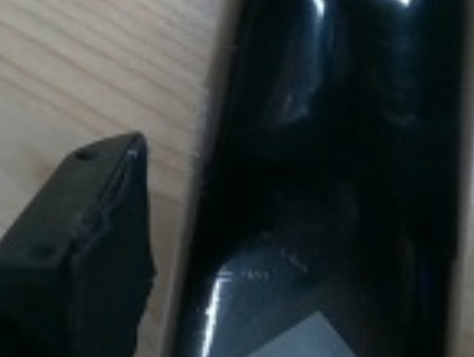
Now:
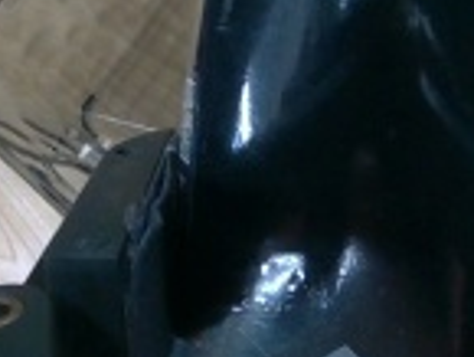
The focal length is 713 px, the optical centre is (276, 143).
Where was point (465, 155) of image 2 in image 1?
moved
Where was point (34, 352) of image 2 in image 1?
on the gripper
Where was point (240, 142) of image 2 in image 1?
moved
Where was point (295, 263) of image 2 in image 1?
moved
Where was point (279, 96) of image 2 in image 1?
moved
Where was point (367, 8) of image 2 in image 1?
moved
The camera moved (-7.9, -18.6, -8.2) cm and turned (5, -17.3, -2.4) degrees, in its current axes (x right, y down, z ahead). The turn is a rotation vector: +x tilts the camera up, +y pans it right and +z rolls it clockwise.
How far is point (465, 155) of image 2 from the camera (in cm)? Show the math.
Match in image 1: it moved, so can't triangulate
Depth ~ 7.8 cm
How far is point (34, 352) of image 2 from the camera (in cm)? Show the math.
Match in image 1: it moves with the camera, so can't triangulate
Depth ~ 6.1 cm
